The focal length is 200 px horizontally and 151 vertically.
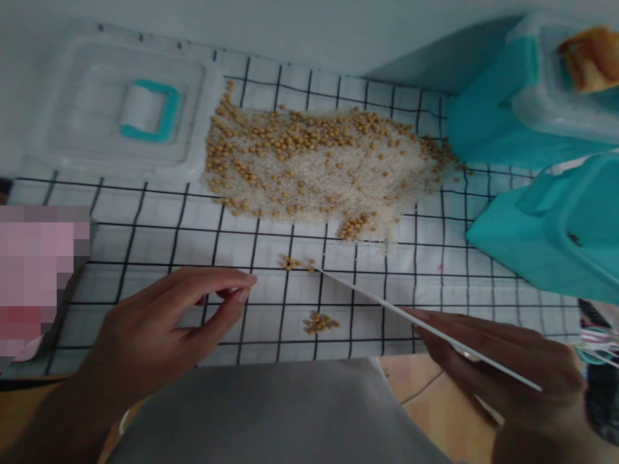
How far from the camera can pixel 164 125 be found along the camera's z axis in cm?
21.7

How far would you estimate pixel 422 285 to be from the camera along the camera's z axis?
0.238 meters

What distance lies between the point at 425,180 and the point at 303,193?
0.519ft

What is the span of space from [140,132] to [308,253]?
0.232 m

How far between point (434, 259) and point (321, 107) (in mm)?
286

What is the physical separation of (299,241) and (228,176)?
4.54 inches

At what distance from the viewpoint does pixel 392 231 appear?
242 mm

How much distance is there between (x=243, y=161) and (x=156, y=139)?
0.091m

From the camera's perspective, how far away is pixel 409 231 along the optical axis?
9.71 inches

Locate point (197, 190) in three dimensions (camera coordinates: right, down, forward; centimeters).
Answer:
(-11.6, -5.8, 21.9)

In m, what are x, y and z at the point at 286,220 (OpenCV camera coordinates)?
(-0.024, -0.016, 0.226)

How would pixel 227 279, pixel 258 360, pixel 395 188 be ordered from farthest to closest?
pixel 395 188 > pixel 258 360 > pixel 227 279

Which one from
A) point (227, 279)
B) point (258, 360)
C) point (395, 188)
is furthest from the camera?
point (395, 188)

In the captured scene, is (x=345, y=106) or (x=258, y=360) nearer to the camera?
(x=258, y=360)

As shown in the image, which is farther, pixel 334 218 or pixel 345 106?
pixel 345 106

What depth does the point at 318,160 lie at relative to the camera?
212mm

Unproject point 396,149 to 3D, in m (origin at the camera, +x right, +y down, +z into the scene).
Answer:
(0.097, -0.123, 0.225)

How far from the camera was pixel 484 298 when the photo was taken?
248 millimetres

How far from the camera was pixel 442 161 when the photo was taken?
0.828 ft

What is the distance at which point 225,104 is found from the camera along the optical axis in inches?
9.00

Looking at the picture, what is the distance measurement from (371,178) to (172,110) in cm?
23.1

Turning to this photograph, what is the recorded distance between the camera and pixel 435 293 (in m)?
0.240
